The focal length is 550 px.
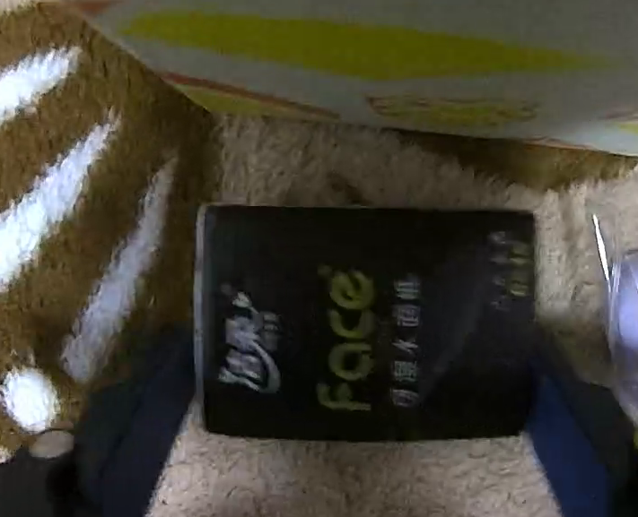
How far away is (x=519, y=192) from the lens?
117 mm

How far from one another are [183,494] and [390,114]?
3.96 inches

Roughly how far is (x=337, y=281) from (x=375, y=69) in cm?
4.6

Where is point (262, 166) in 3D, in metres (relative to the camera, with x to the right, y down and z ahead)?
(-0.012, -0.020, 0.119)

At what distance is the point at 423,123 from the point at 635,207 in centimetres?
5.9

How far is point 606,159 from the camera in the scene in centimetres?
11.5

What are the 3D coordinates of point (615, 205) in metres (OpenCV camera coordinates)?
(0.069, -0.011, 0.115)

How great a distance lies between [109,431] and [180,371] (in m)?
0.025

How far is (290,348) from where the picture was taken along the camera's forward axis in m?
0.102

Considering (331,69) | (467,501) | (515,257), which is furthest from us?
(467,501)

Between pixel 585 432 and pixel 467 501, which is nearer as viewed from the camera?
pixel 585 432

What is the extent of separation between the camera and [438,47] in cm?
5.0

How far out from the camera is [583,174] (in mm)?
115

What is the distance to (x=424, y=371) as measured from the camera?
0.332ft

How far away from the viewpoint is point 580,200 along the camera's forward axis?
0.381ft

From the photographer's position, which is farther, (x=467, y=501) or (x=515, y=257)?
(x=467, y=501)

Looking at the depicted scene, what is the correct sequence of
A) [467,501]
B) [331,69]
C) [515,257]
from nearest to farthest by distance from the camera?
[331,69] < [515,257] < [467,501]

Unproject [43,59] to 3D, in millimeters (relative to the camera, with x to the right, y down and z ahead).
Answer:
(-67, -46, 115)

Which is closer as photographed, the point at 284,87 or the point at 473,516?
the point at 284,87

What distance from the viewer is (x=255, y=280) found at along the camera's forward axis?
102 mm

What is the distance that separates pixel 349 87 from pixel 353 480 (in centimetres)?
9.0

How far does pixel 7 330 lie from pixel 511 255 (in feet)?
0.388

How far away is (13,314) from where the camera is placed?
12.3 centimetres
